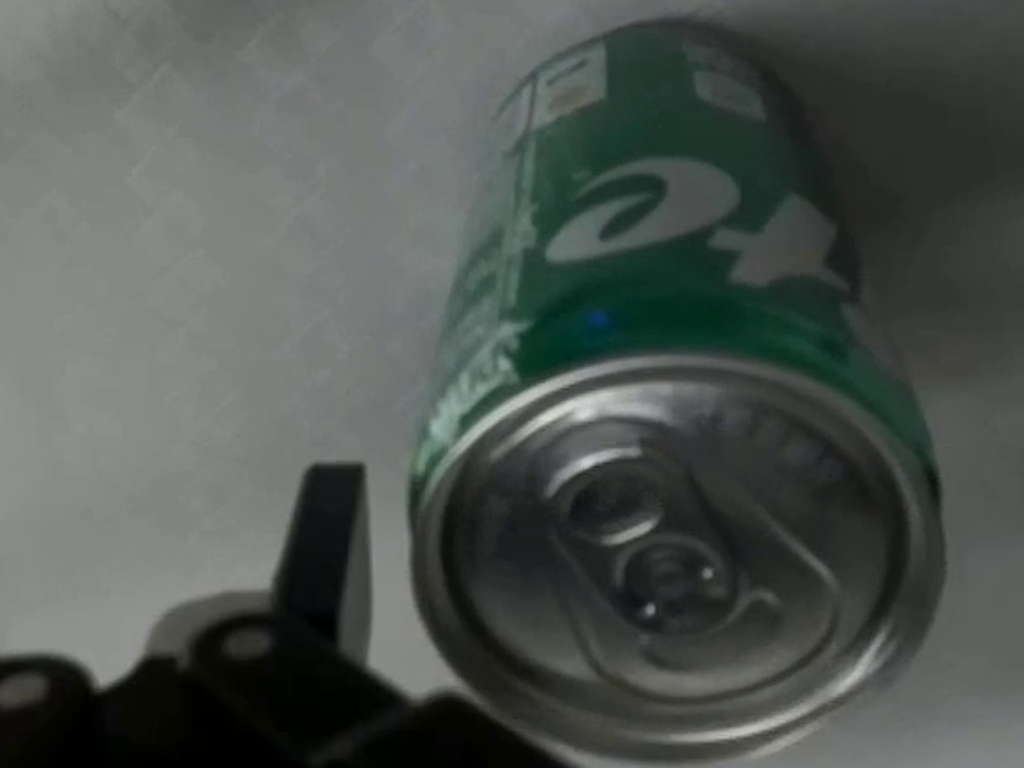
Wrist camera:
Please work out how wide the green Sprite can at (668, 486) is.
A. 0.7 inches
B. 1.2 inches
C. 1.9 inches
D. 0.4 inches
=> C
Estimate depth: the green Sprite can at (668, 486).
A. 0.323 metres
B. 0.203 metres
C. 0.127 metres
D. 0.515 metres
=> C
